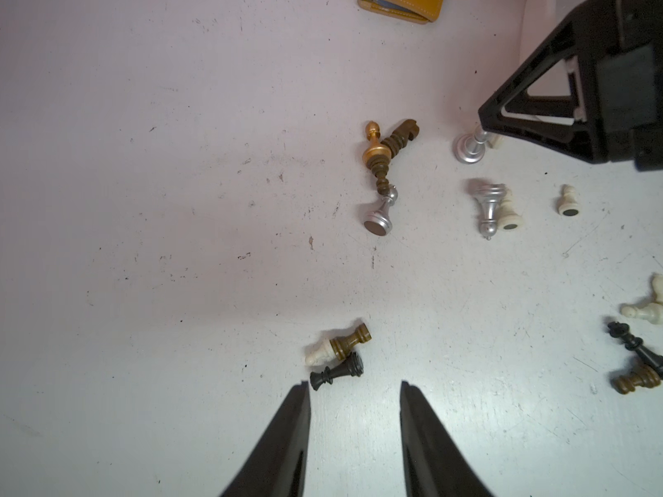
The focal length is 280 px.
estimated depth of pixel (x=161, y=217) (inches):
10.3
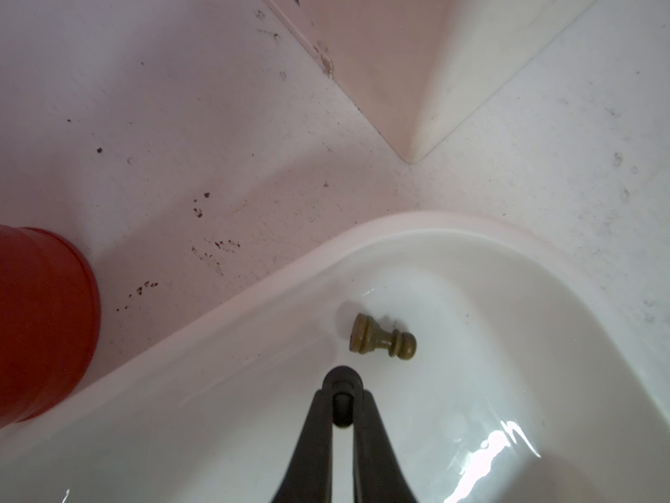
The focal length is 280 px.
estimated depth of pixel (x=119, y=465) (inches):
5.3
